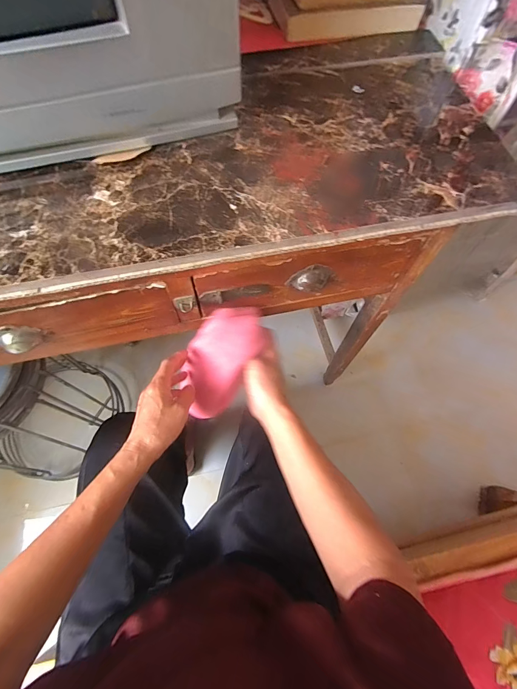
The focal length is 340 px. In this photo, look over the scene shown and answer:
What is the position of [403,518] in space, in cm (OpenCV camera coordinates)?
(42.4, 50.9, 98.9)

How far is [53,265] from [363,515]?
40.3cm

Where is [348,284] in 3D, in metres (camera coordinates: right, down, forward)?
(0.139, -0.093, 0.528)

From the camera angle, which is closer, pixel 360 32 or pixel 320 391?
pixel 360 32

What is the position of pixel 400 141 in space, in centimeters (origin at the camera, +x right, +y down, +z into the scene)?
(16.4, -23.5, 39.2)

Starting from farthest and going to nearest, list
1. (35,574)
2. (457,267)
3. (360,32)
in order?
(457,267) > (360,32) > (35,574)

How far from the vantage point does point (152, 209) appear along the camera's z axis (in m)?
0.345

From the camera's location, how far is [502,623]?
0.554 metres

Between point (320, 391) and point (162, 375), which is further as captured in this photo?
point (320, 391)

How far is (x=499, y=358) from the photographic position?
3.868 feet

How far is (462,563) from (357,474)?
1.542 ft

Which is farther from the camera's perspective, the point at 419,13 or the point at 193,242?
the point at 419,13

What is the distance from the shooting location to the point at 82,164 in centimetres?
36.9

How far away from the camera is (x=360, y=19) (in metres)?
0.447

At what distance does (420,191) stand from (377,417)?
852 millimetres

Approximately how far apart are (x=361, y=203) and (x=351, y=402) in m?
0.860

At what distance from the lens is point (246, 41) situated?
1.488 ft

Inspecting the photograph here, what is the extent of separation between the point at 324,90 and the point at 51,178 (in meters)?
0.341

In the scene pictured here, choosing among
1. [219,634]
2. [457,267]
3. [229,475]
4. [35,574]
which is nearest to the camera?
[35,574]

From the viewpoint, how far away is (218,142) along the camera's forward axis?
15.20 inches

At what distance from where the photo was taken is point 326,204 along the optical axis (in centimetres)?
35.2

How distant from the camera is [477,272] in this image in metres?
1.065

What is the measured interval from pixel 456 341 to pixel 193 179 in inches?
46.43
